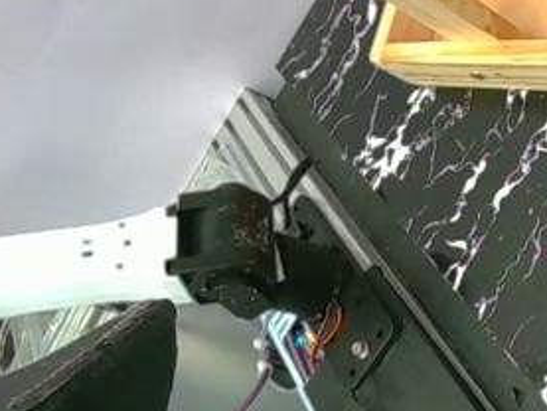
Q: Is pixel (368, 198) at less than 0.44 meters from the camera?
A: no
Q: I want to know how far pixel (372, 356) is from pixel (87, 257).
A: Roughly 222 millimeters.
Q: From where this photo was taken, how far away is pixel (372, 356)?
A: Approximately 595 millimeters.
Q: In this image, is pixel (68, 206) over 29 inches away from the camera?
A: yes
